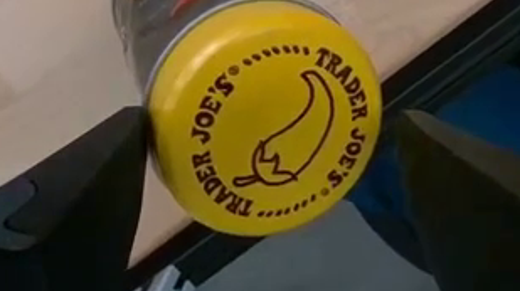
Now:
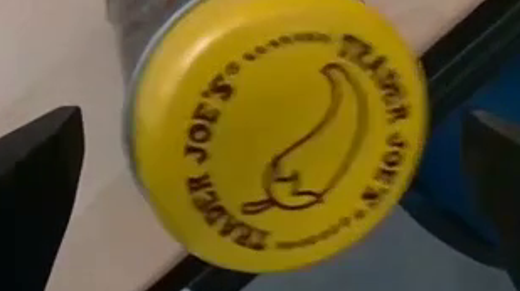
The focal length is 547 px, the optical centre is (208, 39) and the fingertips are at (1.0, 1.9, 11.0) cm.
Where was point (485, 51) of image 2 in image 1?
[456, 69]
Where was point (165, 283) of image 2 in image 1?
[164, 251]
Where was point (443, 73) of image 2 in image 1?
[418, 85]
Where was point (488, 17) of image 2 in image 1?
[461, 40]
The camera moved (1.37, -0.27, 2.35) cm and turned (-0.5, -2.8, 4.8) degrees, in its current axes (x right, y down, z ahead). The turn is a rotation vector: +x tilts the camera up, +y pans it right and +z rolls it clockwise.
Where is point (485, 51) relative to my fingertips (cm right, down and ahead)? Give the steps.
In image 1: (456, 69)
Lens distortion: small
Without the rotation = (456, 69) rotated by (0.5, 2.8, -4.8) degrees = (490, 42)
Disparity in y = 42 − 51 = -9 px, too small to triangulate
Estimated depth ≈ 22.0 cm
Right of the camera = (x − centre x) × depth ÷ focal length = (485 − 208) × 22.0 ÷ 547 = 11.1 cm
Down from the camera = (y − centre y) × depth ÷ focal length = (51 − 39) × 22.0 ÷ 547 = 0.5 cm
From the fingertips = (right, down, depth) − fingertips = (11.1, 0.5, 22.0) − (1.0, 1.9, 11.0) = (10.1, -1.4, 11.0) cm
Would the fingertips close on that exact spot? no
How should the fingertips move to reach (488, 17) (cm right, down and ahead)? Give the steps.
In image 1: (461, 40)
Lens distortion: small
Without the rotation = (461, 40) rotated by (0.5, 2.8, -4.8) degrees = (493, 12)
Disparity in x = 493 − 488 = 5 px, too small to triangulate
Estimated depth ≈ 21.6 cm
Right of the camera = (x − centre x) × depth ÷ focal length = (488 − 208) × 21.6 ÷ 547 = 11.1 cm
Down from the camera = (y − centre y) × depth ÷ focal length = (17 − 39) × 21.6 ÷ 547 = -0.9 cm
From the fingertips = (right, down, depth) − fingertips = (11.1, -0.9, 21.6) − (1.0, 1.9, 11.0) = (10.1, -2.8, 10.6) cm
Would the fingertips close on that exact spot? no
